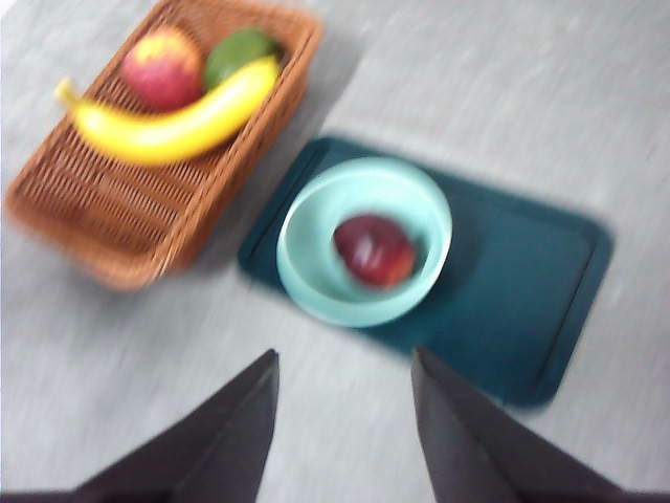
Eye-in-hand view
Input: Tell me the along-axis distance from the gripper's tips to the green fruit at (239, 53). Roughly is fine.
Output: 35 centimetres more.
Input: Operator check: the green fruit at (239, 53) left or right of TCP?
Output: The answer is left.
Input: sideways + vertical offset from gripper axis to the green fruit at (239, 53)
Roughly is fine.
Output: Move 9 centimetres left and 8 centimetres up.
